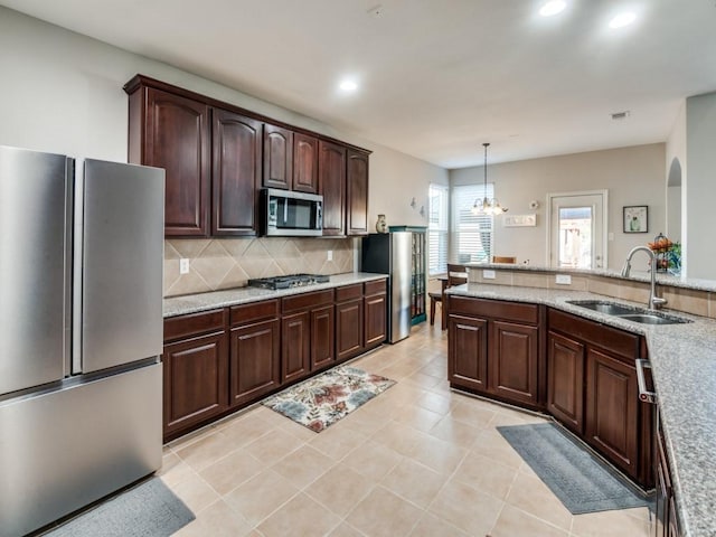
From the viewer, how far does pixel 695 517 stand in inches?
23.9

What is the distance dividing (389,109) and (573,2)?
6.56ft

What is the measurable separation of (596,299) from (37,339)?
352 centimetres

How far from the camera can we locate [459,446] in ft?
8.05

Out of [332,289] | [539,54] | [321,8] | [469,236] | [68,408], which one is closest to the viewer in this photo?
[68,408]

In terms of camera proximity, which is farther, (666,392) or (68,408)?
(68,408)

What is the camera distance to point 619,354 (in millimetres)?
2092

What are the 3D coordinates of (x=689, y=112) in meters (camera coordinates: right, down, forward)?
(3.21, -1.51, 3.56)

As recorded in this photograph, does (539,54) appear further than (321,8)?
Yes

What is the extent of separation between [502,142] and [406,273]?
2.38 m

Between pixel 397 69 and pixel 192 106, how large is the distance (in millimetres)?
1617

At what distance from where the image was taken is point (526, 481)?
2102 mm

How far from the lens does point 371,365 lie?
13.2ft

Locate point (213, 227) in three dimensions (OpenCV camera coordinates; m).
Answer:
(-1.15, -0.32, 2.92)

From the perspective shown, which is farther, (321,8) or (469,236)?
(469,236)

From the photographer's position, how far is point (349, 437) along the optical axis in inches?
101

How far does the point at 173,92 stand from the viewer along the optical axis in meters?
2.62

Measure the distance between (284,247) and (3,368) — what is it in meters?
2.54

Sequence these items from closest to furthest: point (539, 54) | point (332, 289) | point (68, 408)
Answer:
1. point (68, 408)
2. point (539, 54)
3. point (332, 289)

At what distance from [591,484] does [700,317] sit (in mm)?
1180

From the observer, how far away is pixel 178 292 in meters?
3.01

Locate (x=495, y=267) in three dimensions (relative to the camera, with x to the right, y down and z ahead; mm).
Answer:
(1354, -6, 3635)

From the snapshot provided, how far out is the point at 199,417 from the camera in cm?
259
